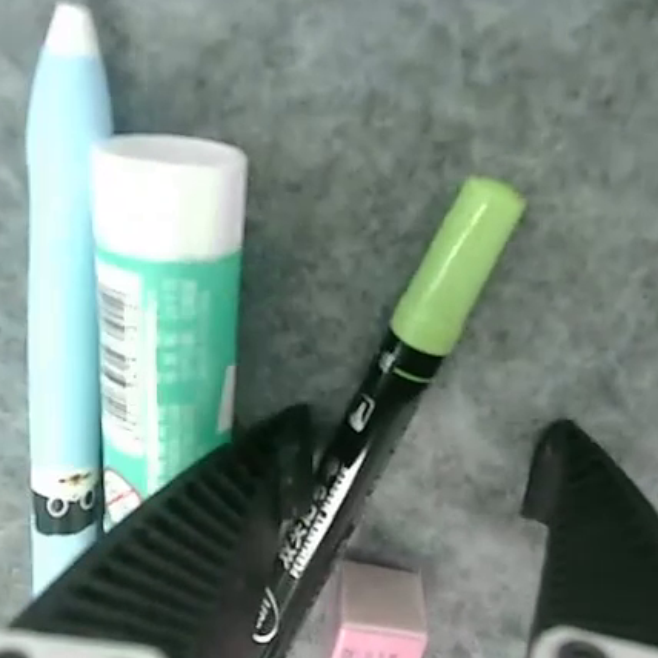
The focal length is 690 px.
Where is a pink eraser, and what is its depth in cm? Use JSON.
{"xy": [368, 628], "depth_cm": 11.5}
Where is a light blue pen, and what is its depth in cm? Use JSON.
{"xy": [60, 259], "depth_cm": 9.5}
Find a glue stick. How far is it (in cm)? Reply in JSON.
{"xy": [162, 305], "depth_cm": 9.0}
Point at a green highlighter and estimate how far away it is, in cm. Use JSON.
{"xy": [445, 280], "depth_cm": 9.7}
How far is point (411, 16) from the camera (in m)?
0.089
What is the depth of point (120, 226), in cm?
8.6
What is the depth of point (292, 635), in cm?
12.0
